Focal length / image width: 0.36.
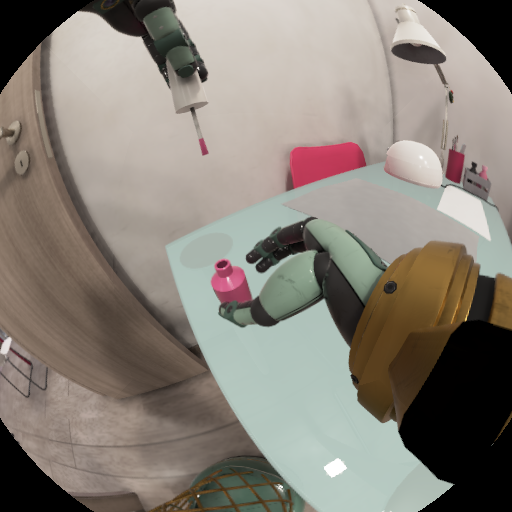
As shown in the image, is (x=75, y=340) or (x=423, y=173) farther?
(x=75, y=340)

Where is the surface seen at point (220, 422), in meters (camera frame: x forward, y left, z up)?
(0.543, 0.152, -0.715)

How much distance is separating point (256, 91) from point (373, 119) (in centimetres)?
63.3

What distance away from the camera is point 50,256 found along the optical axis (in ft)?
0.729

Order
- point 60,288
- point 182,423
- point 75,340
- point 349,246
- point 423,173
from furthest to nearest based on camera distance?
point 182,423 → point 75,340 → point 423,173 → point 60,288 → point 349,246

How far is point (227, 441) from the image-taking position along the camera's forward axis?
469 millimetres

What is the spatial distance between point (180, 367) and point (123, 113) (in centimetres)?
90.3

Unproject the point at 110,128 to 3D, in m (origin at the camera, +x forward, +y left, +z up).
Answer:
(0.261, 0.350, 0.306)

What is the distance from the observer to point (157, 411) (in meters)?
0.572

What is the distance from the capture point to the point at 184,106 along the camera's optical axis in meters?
0.071

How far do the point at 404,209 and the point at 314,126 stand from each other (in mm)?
442

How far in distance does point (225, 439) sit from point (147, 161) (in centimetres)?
101.7

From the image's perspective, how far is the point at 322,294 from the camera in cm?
7.6

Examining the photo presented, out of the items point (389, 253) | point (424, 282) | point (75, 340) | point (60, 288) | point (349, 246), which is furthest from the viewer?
point (75, 340)

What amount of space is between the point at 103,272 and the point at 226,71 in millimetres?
593

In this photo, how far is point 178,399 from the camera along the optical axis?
0.632 m

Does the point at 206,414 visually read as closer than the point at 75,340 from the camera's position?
No

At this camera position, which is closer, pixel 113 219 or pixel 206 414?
pixel 113 219

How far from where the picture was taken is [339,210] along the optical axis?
27.9 cm

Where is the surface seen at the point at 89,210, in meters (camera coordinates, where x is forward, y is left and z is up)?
(0.331, 0.443, 0.121)

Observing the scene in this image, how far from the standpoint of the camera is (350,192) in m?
0.332

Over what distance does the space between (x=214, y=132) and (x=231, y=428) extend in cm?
105.5

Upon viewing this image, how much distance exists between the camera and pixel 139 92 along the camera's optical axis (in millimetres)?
245
